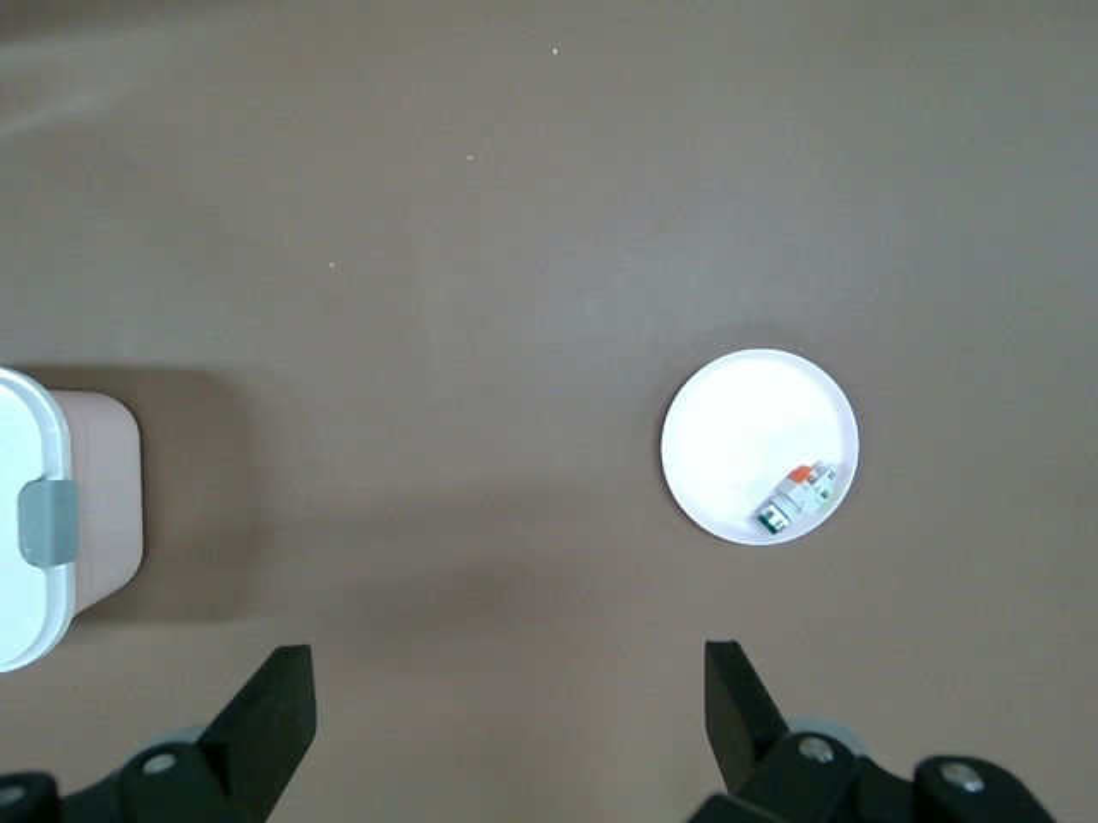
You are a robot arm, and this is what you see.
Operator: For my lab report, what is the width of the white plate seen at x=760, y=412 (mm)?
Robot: ~186 mm
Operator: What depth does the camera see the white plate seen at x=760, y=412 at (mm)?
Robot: ~633 mm
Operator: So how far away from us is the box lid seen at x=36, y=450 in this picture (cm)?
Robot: ~49.6 cm
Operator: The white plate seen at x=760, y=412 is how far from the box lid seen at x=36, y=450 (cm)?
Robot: ~60.4 cm
